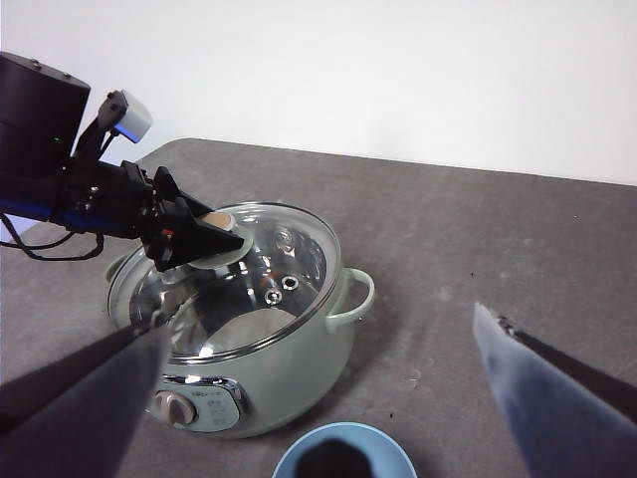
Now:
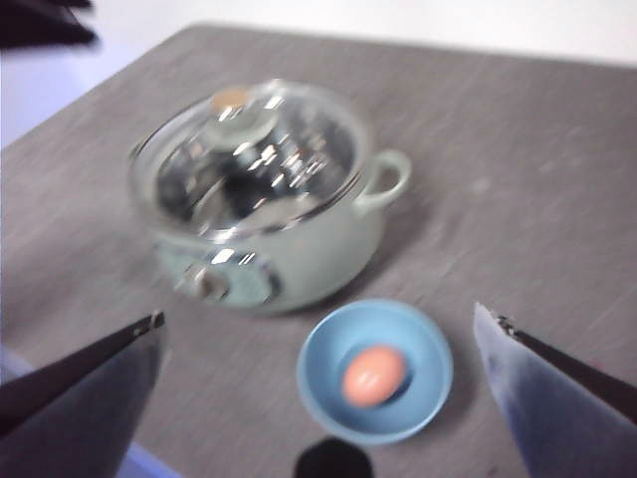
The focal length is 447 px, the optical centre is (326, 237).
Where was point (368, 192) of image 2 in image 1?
[338, 307]
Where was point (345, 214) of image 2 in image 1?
[316, 331]
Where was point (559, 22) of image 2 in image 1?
[506, 143]
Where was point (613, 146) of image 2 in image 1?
[563, 256]
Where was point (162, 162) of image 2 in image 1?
[139, 279]
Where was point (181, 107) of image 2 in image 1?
hidden
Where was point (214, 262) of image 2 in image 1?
[184, 385]
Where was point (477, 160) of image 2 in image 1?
[440, 270]
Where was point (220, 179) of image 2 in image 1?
[193, 294]
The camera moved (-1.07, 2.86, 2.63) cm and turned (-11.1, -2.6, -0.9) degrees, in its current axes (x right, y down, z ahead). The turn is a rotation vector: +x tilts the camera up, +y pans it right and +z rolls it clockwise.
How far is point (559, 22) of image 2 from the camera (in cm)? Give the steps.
Same point in image 1: (506, 143)
Lens distortion: small
Corrected for the turn = (506, 143) rotated by (11.1, 2.6, 0.9) degrees = (545, 48)
Shift in y = 48 - 22 = 26 px
Pixels from centre = 48 - 237 = -189 px
Depth = (focal length × move down - pixels from centre × move ahead) / shift = (447 × 2.86 - (-189) × 2.63) / 26 = (1278.42 - (-497.07)) / 26 = 1775.49 / 26 = 68.3 cm
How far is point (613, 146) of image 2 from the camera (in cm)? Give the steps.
Same point in image 1: (563, 256)
Lens distortion: small
Corrected for the turn = (563, 256) rotated by (11.1, 2.6, 0.9) degrees = (593, 172)
Shift in y = 172 - 146 = 26 px
Pixels from centre = 172 - 237 = -65 px
Depth = (focal length × move down - pixels from centre × move ahead) / shift = (447 × 2.86 - (-65) × 2.63) / 26 = (1278.42 - (-170.95)) / 26 = 1449.37 / 26 = 55.7 cm
